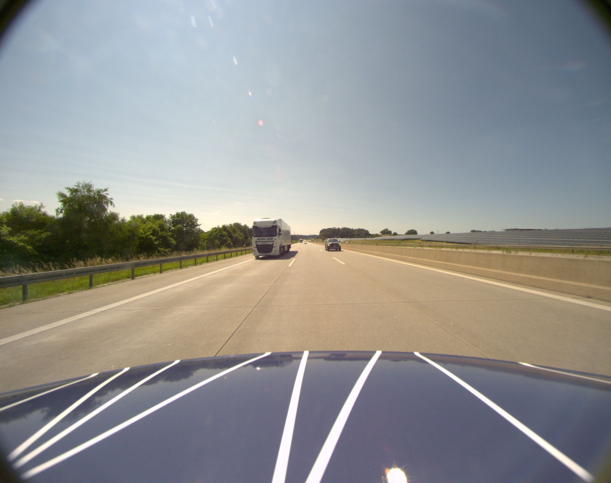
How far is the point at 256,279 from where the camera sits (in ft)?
32.3

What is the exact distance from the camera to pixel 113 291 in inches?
316

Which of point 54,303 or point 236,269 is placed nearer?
point 54,303

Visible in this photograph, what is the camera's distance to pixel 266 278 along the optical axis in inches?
393

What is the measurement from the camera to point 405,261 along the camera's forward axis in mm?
14300

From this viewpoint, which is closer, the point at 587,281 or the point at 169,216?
the point at 587,281

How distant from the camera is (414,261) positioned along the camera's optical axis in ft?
43.4

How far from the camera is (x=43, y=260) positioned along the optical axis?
22.5 m

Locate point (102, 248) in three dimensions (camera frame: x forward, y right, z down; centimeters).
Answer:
(2709, -2574, 58)

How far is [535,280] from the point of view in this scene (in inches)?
244

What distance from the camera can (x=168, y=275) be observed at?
11918 mm

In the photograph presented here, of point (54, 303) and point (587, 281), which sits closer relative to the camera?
point (587, 281)

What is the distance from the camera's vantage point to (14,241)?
66.1 feet

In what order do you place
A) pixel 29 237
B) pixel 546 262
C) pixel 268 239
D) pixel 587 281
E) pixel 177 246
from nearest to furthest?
1. pixel 587 281
2. pixel 546 262
3. pixel 268 239
4. pixel 29 237
5. pixel 177 246

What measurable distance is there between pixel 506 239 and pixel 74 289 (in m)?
81.5

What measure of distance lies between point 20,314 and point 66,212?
28.2 m

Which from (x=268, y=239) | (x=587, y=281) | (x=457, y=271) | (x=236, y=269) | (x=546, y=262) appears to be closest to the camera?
(x=587, y=281)

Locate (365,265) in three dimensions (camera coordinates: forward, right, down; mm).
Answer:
(13462, 3711, 1342)

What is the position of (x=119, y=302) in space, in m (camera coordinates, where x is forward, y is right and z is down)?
(6.45, -5.61, 1.75)

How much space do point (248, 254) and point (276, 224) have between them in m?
11.0

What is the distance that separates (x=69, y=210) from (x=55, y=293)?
83.3 feet

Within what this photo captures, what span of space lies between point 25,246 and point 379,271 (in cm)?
3237

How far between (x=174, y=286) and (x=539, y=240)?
73.3 m
